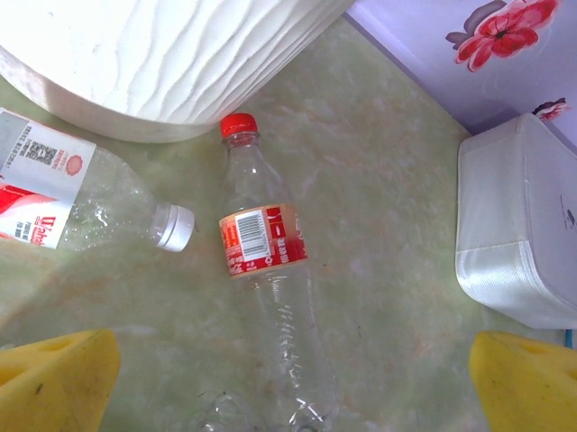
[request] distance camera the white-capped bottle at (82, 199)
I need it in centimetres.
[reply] 20 centimetres.
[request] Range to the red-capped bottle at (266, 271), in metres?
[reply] 0.25 metres.
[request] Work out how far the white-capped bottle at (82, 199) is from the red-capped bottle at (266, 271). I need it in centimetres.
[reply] 12 centimetres.
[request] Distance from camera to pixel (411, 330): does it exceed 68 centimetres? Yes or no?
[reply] No.
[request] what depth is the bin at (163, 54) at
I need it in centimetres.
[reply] 17 centimetres.
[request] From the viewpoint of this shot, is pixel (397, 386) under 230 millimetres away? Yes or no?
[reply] No.
